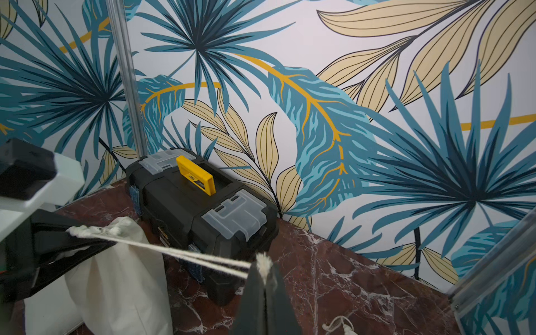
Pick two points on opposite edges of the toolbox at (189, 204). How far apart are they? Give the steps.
Real span ≈ 41.3 cm
Edges: (128, 166), (262, 251)
Span in pixels = sqrt((262 - 128)^2 + (251 - 166)^2) = 159 px
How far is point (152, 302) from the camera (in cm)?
26.2
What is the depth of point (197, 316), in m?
0.408
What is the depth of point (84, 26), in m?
0.564
